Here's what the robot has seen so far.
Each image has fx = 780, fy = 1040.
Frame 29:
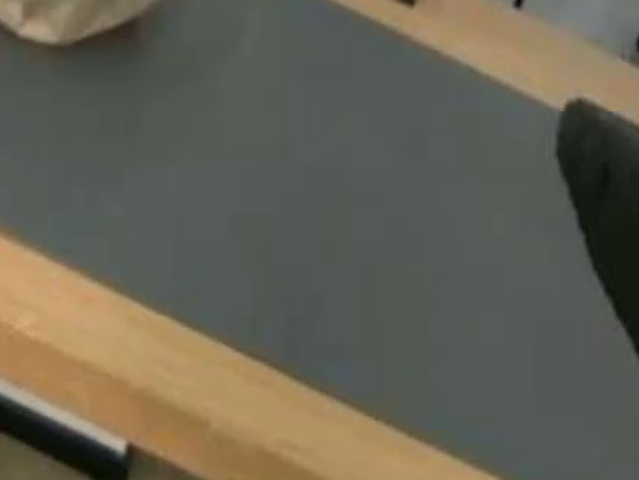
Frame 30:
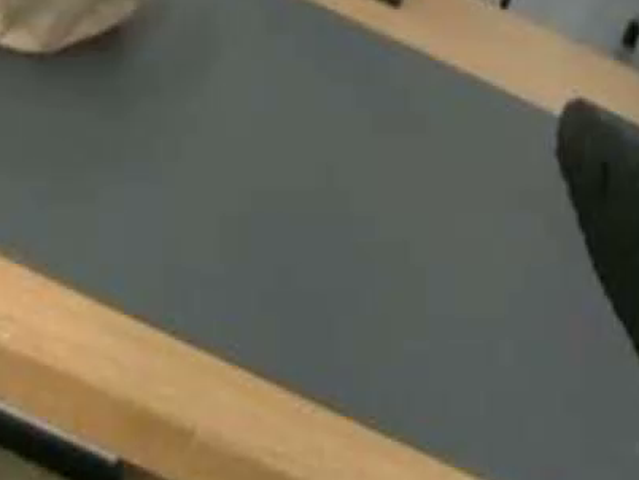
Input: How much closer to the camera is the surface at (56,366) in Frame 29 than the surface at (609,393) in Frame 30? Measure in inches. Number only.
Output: 5.2
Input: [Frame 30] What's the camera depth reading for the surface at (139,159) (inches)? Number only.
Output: 15.0
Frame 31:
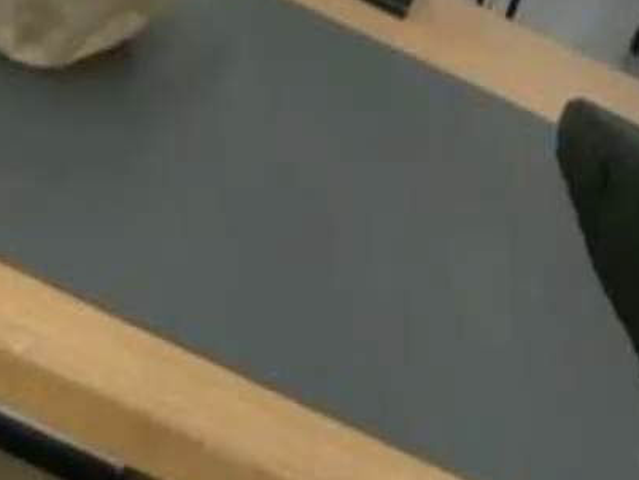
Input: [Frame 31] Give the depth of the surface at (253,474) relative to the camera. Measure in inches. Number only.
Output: 11.6
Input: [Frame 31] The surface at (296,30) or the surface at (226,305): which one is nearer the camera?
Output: surface at (226,305)
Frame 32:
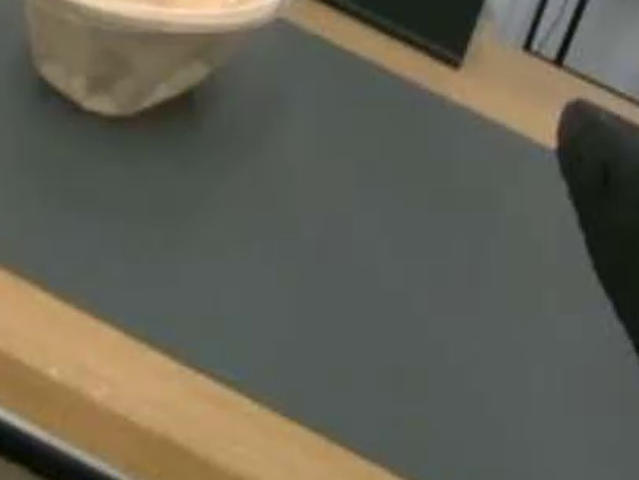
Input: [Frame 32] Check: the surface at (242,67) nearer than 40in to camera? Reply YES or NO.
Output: YES
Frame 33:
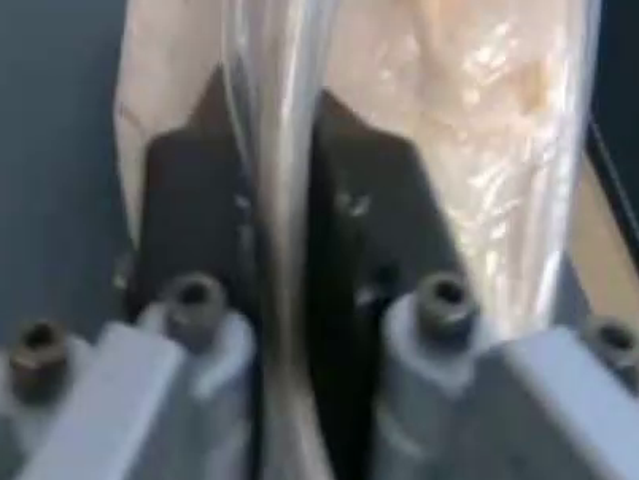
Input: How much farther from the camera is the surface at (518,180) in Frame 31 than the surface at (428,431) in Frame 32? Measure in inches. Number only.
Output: 7.9
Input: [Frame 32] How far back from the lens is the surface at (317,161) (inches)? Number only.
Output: 19.7
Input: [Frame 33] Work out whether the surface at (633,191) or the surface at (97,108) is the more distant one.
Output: surface at (633,191)
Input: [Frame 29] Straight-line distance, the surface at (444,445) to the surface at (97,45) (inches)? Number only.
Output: 9.9
